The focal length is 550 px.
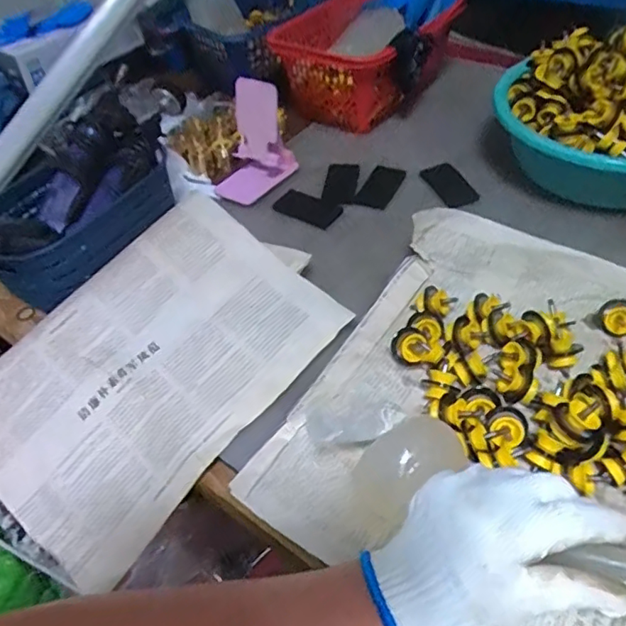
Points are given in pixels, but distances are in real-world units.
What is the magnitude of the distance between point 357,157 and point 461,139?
165mm

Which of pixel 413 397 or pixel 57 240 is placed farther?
pixel 57 240

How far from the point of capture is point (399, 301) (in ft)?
1.780

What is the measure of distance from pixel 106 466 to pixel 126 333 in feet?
0.401

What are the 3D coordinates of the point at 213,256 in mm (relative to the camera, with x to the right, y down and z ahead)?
(-101, -57, 552)

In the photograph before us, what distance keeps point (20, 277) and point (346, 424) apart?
14.23 inches

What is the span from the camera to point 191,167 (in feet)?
2.432

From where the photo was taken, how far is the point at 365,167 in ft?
2.309

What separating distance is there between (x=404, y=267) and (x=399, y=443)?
0.728ft

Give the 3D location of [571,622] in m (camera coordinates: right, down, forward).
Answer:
(0.165, 0.197, 0.349)

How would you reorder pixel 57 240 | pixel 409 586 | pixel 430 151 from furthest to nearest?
pixel 430 151 → pixel 57 240 → pixel 409 586

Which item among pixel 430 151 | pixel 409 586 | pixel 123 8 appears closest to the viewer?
pixel 409 586

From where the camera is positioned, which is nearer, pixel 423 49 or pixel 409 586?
pixel 409 586

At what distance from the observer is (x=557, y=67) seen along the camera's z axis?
61.1 centimetres

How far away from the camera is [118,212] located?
0.566m

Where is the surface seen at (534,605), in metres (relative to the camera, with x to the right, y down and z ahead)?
(0.127, 0.168, 0.313)

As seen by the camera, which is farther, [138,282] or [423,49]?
[423,49]

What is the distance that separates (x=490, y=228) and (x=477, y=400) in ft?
0.669

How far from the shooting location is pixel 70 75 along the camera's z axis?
616mm

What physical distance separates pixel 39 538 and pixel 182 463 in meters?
0.138

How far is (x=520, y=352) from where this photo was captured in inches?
18.38

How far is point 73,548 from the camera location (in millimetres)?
457

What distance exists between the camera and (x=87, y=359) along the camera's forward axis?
0.508 m
